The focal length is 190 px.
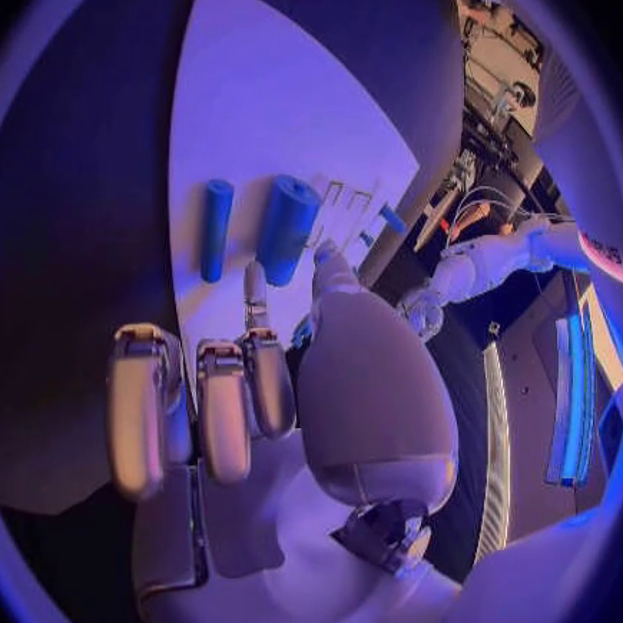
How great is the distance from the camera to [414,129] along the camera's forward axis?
202 millimetres

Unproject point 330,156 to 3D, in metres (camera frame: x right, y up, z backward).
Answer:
(0.017, 0.101, -0.140)

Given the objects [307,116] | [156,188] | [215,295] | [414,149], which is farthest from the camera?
[414,149]

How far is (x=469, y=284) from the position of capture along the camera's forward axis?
14.94 inches

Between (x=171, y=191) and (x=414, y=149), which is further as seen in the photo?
(x=414, y=149)

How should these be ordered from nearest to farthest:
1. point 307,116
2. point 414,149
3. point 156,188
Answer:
point 156,188
point 307,116
point 414,149

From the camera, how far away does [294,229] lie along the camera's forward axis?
0.117m

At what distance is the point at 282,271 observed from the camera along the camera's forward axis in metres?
0.138

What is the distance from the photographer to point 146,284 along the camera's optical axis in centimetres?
9.0

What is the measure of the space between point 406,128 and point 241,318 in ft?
0.890

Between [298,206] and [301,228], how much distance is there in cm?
1.3

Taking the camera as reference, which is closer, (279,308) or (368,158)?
(368,158)

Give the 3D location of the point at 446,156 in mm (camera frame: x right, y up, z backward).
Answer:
(385, 349, -409)

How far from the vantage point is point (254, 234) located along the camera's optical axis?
0.136 metres

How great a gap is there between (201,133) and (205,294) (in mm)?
94

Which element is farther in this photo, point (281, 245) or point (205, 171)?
point (281, 245)

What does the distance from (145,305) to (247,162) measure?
0.097m

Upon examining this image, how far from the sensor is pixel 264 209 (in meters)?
0.128

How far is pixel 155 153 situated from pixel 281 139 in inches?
2.83

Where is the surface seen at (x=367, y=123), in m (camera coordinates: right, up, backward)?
(0.052, 0.134, -0.140)

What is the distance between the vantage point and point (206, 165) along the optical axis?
0.078 metres

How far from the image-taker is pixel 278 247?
0.408ft

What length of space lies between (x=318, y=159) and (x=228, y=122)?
0.258 feet
